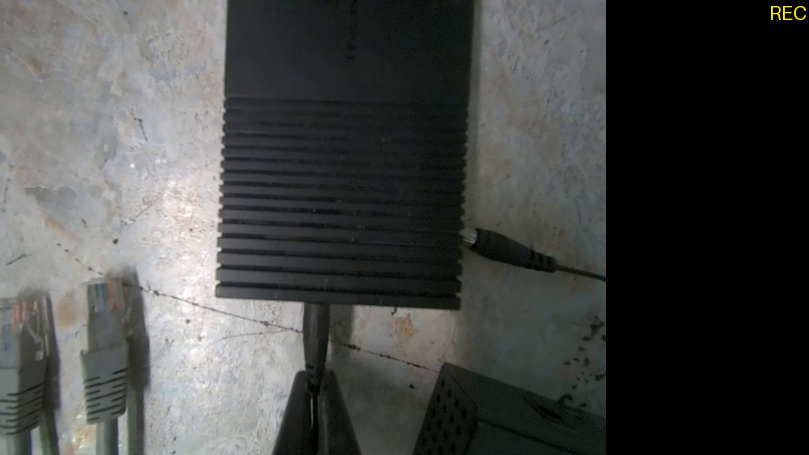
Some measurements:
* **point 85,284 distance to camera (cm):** 10.0
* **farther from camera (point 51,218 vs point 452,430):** point 51,218
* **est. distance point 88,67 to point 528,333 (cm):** 18.3
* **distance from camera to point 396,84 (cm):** 8.6
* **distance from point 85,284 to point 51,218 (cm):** 3.1
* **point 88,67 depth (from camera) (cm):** 10.7
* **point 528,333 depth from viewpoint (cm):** 9.9
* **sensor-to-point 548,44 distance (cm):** 9.5
